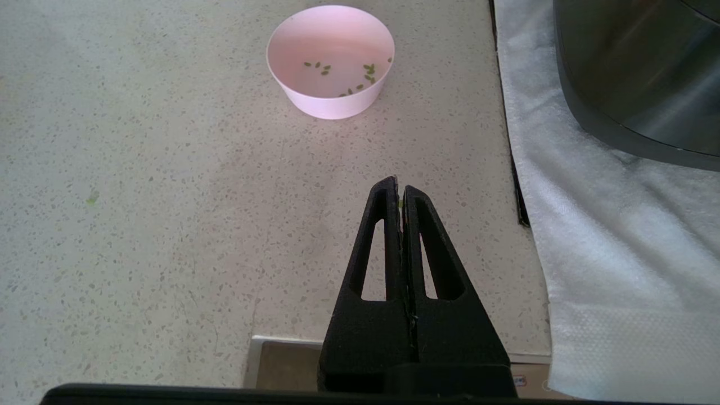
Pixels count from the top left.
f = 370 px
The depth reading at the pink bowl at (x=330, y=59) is 39.5 cm.
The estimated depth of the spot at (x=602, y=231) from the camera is 30.6 cm.
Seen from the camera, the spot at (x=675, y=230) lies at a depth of 30.7 cm.
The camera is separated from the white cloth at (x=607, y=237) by 30.5 cm.
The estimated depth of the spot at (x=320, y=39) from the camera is 39.1 cm.
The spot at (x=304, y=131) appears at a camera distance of 35.9 cm.
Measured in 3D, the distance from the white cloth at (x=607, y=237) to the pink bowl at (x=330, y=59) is 31.3 cm.
